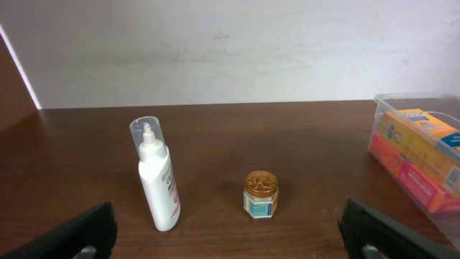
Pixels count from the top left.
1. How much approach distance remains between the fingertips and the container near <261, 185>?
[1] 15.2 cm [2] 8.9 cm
1
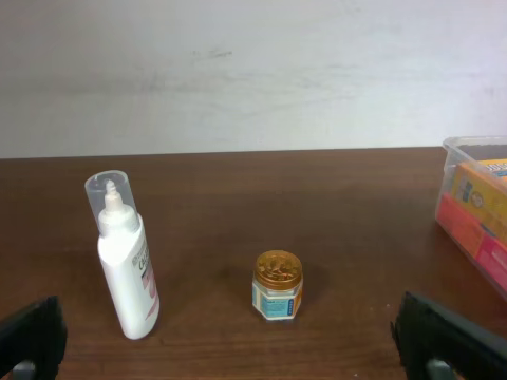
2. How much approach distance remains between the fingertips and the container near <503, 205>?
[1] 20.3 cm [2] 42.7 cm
1
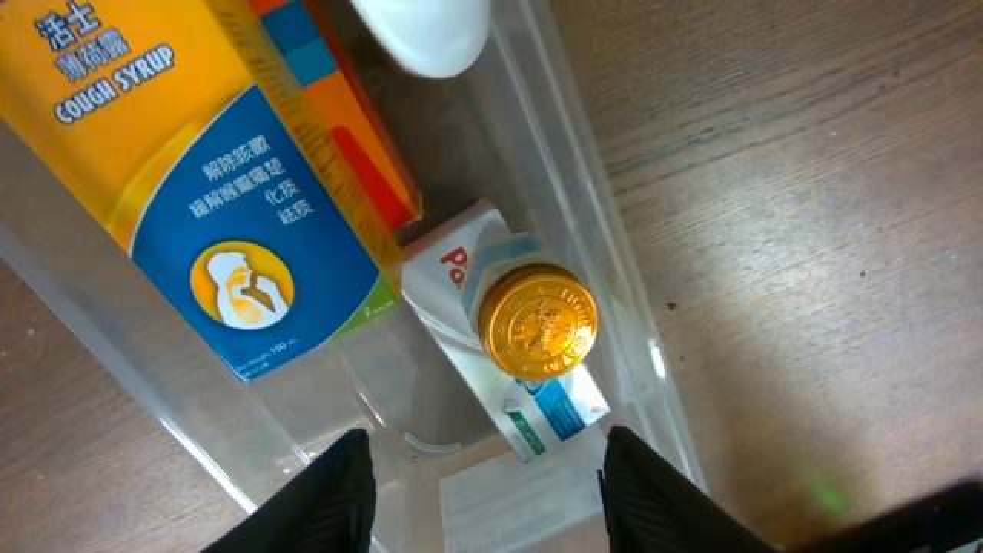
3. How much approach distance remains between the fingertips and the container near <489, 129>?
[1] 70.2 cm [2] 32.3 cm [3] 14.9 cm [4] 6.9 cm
3
